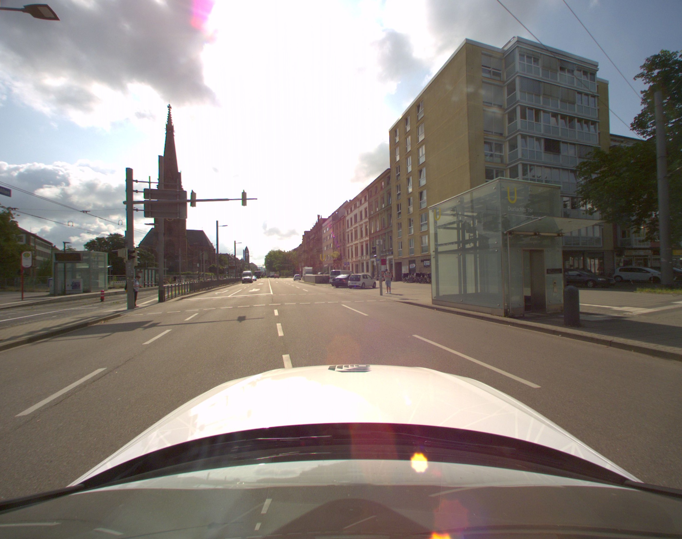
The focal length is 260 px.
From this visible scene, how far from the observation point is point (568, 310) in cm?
903

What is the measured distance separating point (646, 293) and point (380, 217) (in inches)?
1303

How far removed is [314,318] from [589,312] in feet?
30.5

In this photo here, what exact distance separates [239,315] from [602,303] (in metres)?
14.2

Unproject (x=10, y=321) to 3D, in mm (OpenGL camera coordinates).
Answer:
(-13749, -2153, -10479)

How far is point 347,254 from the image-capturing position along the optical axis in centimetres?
6111

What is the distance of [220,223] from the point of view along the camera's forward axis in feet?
118

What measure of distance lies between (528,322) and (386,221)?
35.4m

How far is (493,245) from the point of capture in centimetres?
846

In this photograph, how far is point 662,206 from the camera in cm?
1496

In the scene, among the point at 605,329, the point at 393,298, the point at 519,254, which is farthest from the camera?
the point at 393,298

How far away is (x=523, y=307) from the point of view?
30.5 feet

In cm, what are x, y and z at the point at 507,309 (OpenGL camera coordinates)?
(540, -138, -854)

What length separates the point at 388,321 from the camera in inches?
304

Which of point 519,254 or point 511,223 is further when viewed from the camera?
point 519,254

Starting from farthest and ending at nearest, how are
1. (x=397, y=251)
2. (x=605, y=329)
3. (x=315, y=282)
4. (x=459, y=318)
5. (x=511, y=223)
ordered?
1. (x=315, y=282)
2. (x=397, y=251)
3. (x=511, y=223)
4. (x=459, y=318)
5. (x=605, y=329)

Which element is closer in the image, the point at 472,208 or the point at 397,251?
the point at 472,208

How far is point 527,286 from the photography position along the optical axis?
9.14m

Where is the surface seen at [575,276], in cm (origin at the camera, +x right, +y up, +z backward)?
(1804, -65, -2008)

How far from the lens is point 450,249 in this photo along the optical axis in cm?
1019

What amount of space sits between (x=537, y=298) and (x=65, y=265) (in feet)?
127

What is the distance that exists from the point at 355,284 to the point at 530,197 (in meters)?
17.9

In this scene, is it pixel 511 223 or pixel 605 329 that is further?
pixel 511 223
